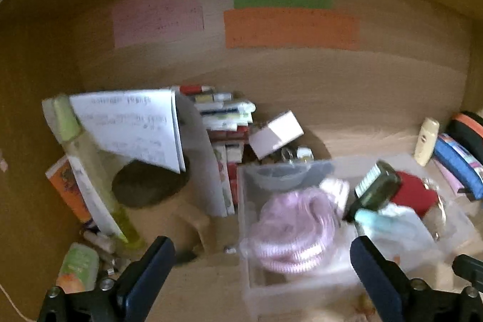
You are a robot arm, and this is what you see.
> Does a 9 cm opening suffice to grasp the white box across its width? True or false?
True.
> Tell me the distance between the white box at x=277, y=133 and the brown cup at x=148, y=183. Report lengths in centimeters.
17.3 cm.
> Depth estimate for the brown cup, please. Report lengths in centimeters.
18.7 cm.
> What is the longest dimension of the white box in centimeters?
7.0 cm.
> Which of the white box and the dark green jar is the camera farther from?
The white box.
